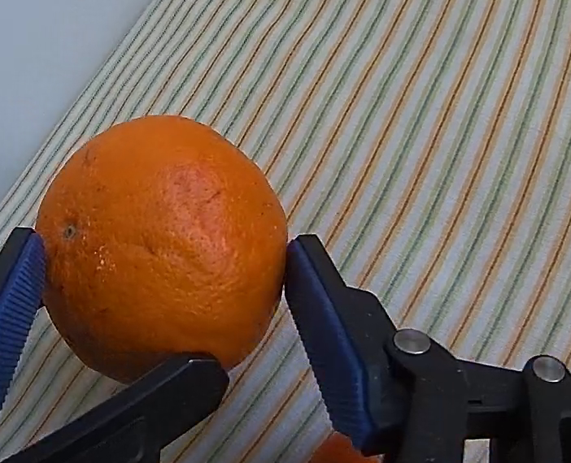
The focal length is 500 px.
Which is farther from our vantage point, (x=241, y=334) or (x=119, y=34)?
(x=119, y=34)

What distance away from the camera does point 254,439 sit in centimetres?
14.9

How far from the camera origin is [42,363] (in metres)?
0.180

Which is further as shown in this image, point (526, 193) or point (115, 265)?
point (526, 193)

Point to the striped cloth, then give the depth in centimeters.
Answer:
[521, 106], 15.2 centimeters

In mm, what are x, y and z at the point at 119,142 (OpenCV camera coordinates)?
(-37, -19, 105)

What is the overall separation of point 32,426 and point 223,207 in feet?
0.452

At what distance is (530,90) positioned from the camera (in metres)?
0.152

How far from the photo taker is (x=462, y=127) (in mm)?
158

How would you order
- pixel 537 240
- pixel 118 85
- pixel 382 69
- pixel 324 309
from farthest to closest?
1. pixel 118 85
2. pixel 382 69
3. pixel 537 240
4. pixel 324 309

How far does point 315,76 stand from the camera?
0.186 meters

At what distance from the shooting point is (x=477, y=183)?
0.151 m

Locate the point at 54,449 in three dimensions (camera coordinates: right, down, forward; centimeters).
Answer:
(-3.6, 3.9, 7.3)

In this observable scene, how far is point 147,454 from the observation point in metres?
0.079

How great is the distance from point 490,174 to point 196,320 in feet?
0.338

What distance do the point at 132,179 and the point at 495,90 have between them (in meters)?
0.125

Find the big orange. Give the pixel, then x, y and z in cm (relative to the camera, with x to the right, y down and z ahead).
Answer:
(163, 243), at (-2.3, 0.3, 9.5)

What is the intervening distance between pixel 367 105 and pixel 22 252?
0.126 m

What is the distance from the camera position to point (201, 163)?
10.3 cm
